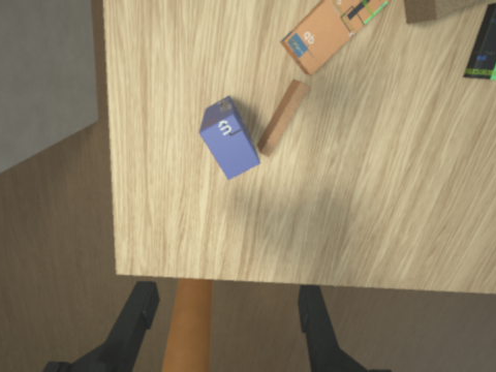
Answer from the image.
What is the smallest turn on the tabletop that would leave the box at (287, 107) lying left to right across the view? 62 deg
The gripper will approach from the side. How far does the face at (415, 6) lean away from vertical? 0 deg
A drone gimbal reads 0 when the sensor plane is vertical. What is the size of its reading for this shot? 65 deg
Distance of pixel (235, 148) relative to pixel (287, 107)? 9 centimetres
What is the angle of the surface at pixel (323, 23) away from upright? 90 deg
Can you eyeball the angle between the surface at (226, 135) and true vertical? 90 deg
